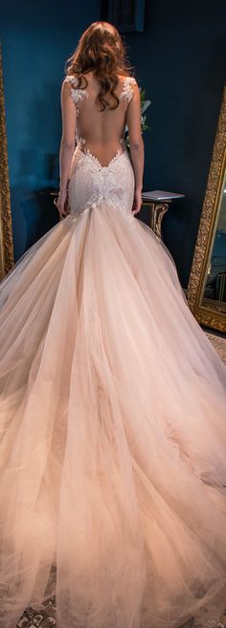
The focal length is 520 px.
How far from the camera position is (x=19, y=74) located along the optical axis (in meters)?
3.90

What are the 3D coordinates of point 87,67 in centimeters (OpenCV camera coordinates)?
(-11, -107, 226)

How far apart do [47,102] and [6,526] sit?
3.45 meters

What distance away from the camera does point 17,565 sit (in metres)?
1.50

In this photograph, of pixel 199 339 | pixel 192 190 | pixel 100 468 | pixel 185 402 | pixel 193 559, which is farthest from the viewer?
pixel 192 190

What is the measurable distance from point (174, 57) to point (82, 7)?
92 centimetres

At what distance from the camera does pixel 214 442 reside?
2.00m

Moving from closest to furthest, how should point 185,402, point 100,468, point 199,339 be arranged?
point 100,468 → point 185,402 → point 199,339

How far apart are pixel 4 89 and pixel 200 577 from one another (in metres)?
3.51

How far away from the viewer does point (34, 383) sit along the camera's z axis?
2.01m

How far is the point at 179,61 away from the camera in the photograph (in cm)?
392

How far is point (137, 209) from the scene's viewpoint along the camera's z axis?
2758mm

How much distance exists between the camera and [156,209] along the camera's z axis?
387cm

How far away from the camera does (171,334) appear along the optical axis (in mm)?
2316

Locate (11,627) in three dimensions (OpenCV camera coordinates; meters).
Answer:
(-0.27, 0.83, 1.37)

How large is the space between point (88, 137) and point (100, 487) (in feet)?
5.03

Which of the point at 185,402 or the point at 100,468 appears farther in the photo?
the point at 185,402

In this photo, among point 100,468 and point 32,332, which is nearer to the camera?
point 100,468

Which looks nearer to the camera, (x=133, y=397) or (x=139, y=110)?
(x=133, y=397)

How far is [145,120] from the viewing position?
4.14m

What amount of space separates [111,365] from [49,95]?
2.92 meters

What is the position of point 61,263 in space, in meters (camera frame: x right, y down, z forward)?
(-0.23, -0.22, 2.30)

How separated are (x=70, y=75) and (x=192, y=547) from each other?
1948 millimetres
